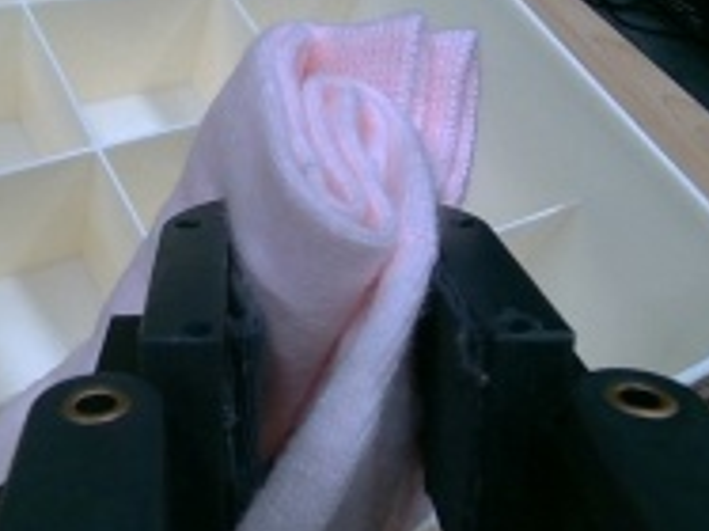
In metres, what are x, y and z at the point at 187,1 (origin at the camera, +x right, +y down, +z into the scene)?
(-0.053, -0.083, 0.250)

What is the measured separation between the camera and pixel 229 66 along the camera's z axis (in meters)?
0.26

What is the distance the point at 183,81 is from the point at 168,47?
19 mm

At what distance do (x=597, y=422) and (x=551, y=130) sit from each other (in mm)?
193

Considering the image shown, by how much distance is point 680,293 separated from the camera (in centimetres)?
23.0

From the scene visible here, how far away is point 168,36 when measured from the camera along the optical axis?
0.26 m

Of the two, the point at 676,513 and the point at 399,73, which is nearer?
the point at 676,513

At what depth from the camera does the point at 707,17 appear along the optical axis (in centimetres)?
164.6

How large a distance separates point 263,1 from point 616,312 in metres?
0.15

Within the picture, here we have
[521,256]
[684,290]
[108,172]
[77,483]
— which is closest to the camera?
[77,483]

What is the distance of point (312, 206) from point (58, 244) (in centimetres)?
16.2

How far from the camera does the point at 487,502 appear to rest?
0.244ft

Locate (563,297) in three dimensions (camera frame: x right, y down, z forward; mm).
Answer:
(62, 9, 262)

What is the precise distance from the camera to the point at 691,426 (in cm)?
6.7

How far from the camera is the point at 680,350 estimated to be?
229 mm

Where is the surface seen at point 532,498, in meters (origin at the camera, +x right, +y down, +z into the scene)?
(0.015, 0.020, 0.075)

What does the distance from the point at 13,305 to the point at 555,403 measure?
0.608ft

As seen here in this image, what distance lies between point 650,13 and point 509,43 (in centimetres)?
160.5

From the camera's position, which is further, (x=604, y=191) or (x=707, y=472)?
(x=604, y=191)

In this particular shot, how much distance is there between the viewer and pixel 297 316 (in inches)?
3.39

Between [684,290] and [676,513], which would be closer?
[676,513]

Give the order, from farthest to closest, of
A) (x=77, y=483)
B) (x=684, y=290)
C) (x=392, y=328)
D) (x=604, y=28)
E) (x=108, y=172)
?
(x=604, y=28) → (x=684, y=290) → (x=108, y=172) → (x=392, y=328) → (x=77, y=483)

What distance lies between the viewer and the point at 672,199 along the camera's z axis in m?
0.23
